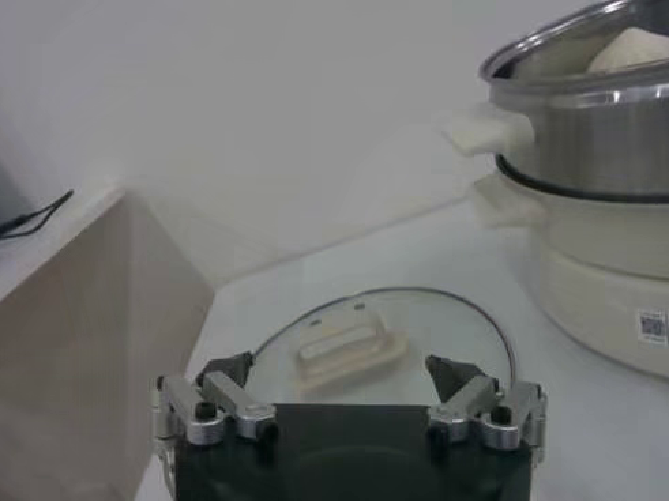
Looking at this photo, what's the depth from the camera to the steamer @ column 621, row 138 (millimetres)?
243 mm
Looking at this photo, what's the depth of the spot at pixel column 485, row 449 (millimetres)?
143 mm
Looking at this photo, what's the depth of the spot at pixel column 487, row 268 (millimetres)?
503 mm
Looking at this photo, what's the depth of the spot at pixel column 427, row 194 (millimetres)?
664 mm
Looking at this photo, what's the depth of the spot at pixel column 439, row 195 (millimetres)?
665 mm
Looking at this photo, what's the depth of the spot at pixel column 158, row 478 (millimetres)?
417 mm
